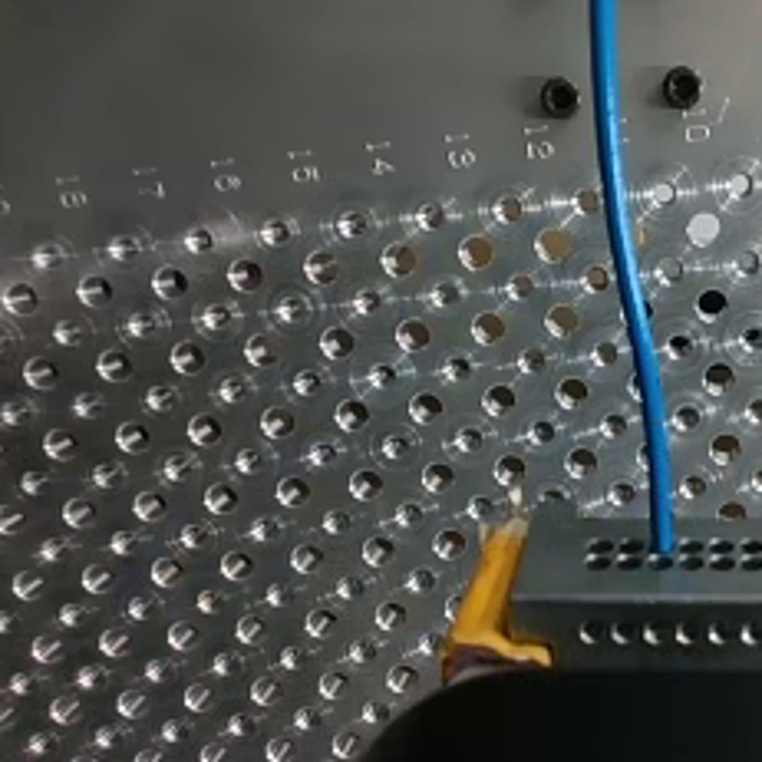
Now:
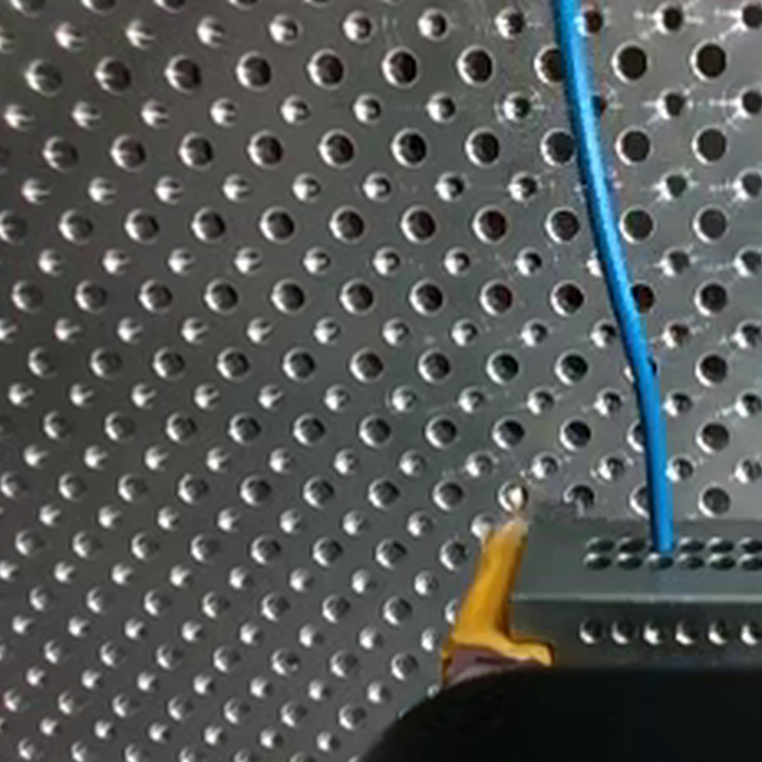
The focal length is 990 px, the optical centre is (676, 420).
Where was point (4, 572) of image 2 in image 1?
out of view
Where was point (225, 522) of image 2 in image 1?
out of view
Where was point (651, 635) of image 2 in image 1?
moved
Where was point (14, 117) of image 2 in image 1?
out of view
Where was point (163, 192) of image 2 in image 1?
out of view
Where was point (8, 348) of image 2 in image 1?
out of view
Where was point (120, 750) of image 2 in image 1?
out of view
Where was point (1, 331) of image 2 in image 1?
out of view
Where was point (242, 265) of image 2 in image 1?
out of view
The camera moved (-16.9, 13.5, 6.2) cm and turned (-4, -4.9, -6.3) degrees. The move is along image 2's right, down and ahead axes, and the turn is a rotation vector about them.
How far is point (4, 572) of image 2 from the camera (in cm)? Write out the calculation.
Match in image 1: out of view, so can't triangulate
Depth ≈ 32.6 cm
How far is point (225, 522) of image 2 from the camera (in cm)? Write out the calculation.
Match in image 1: out of view, so can't triangulate
Depth ≈ 31.1 cm
